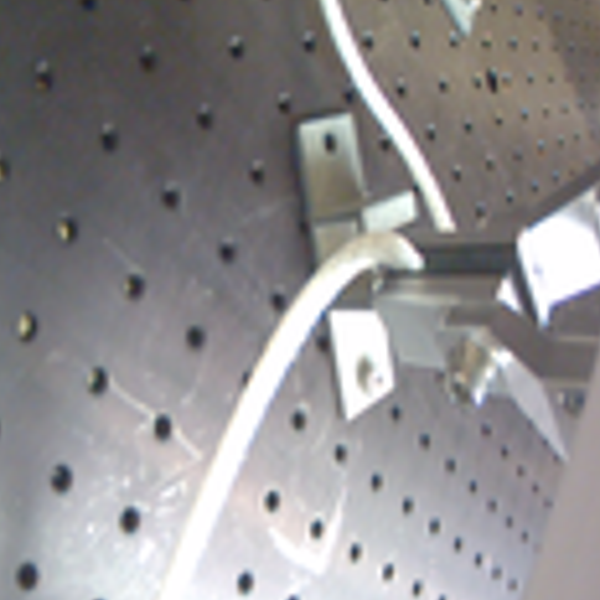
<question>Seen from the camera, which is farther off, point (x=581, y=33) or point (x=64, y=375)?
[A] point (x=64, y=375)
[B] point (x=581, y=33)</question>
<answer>B</answer>
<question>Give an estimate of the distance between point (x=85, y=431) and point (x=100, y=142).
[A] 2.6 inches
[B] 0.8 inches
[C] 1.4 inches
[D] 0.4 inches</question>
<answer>A</answer>
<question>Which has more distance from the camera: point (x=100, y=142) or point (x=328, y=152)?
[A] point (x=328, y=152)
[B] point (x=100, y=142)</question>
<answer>A</answer>
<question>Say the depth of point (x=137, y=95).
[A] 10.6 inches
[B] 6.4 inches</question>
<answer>B</answer>
